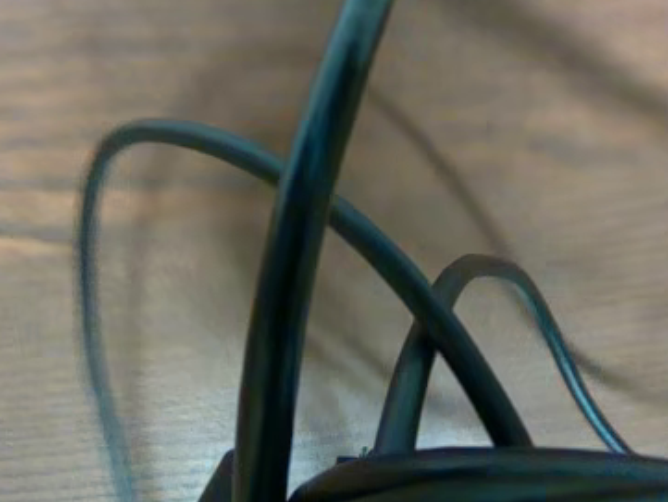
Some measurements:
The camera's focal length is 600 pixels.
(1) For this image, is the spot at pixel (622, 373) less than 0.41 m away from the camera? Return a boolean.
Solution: true
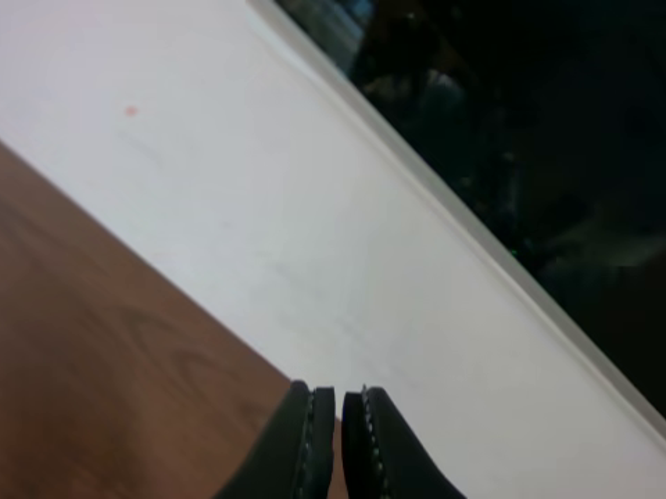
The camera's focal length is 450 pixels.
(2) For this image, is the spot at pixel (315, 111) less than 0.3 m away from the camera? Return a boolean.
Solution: false
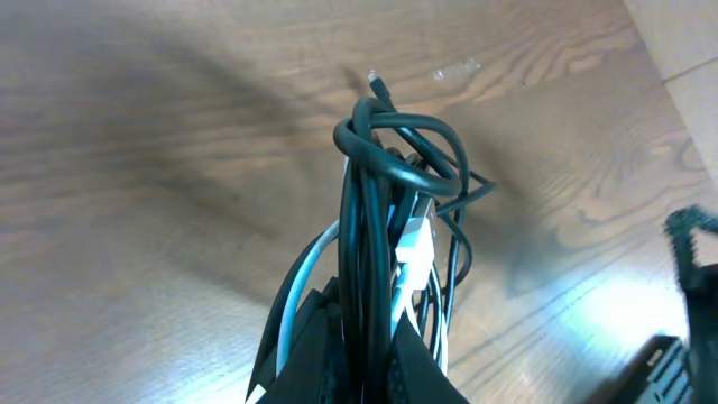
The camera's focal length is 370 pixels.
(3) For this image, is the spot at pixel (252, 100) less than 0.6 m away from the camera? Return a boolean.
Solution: true
